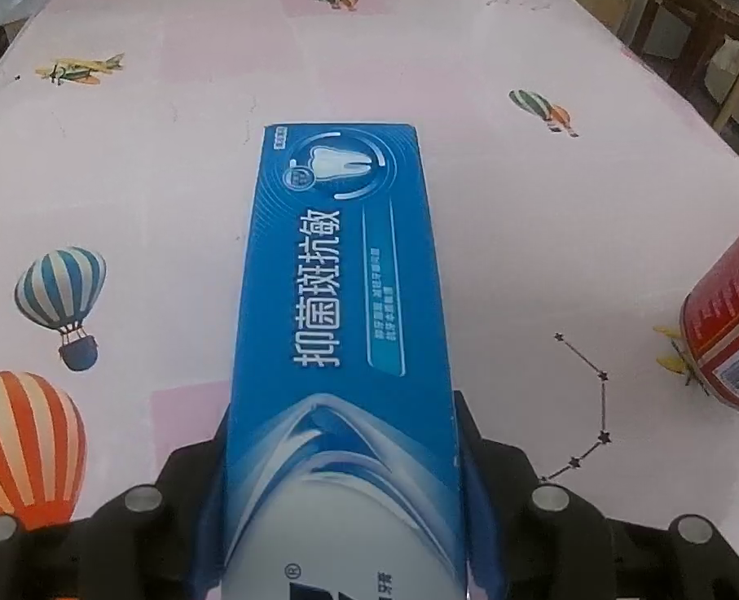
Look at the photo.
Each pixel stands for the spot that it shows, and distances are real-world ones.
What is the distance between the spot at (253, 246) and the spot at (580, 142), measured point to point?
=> 9.9 inches
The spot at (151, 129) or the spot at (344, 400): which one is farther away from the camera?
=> The spot at (151, 129)
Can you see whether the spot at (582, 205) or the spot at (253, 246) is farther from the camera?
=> The spot at (582, 205)
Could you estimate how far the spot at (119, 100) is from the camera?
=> 10.3 inches
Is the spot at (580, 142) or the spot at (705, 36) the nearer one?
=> The spot at (580, 142)
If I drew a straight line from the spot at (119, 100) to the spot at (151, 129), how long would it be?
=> 1.8 inches
